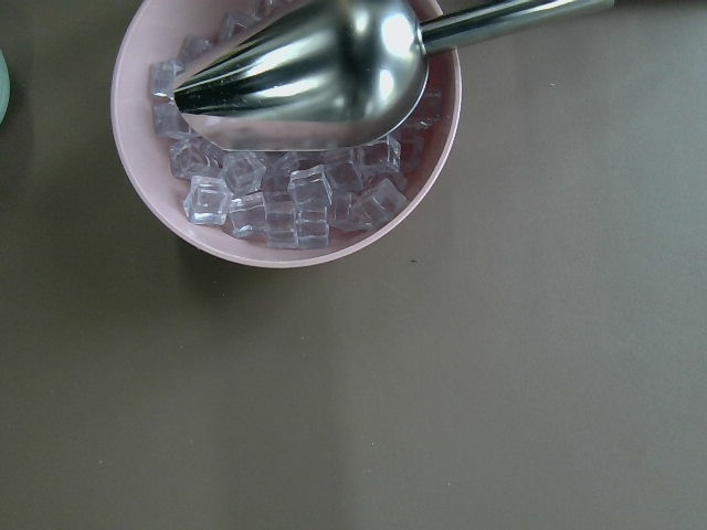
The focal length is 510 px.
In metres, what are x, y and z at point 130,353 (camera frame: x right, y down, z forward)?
(-0.167, 0.068, 0.382)

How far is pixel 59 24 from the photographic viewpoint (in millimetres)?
406

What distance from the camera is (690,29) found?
37.2cm

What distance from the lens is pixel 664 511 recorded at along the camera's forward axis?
0.35 m

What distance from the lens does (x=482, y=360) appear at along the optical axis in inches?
14.34

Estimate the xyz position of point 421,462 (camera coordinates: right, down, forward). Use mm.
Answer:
(47, 141, 362)

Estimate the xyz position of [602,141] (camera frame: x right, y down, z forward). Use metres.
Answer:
(0.180, -0.088, 0.370)

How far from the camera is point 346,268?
0.38m

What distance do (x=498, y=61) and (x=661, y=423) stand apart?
0.929ft

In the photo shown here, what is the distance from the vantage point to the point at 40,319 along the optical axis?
0.39 m

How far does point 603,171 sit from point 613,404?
16.5 cm

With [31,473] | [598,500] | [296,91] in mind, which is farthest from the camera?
[31,473]

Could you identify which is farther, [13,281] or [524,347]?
[13,281]

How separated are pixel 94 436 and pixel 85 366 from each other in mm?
53

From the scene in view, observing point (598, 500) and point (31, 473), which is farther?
point (31, 473)

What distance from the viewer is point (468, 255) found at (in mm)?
371

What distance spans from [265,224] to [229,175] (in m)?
0.04

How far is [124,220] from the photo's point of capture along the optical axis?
390mm

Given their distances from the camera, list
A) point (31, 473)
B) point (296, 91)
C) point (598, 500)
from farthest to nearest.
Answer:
point (31, 473) > point (598, 500) > point (296, 91)

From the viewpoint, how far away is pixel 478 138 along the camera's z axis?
14.83 inches

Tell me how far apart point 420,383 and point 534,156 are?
0.18 metres

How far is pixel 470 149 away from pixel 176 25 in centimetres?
21.5
